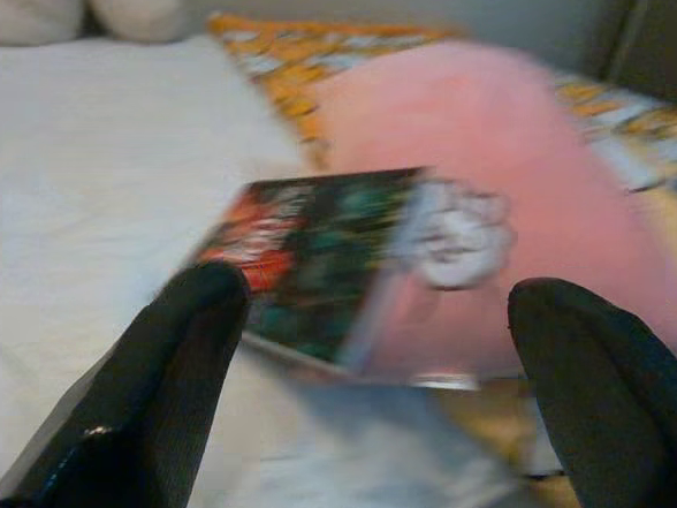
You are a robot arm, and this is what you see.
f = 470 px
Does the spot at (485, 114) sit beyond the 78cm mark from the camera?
Nope
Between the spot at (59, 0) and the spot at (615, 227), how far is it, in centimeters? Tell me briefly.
Straight-line distance, the spot at (615, 227) to the spot at (59, 0): 113.8cm.
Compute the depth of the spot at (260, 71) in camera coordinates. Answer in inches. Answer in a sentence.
In camera coordinates, the spot at (260, 71) has a depth of 36.7in.
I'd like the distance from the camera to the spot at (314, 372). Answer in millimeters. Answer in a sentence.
The camera sees the spot at (314, 372) at a depth of 285mm.
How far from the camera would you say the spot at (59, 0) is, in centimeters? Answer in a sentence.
Relative to the camera, the spot at (59, 0) sits at a depth of 97.0cm.
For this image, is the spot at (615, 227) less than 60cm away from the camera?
Yep
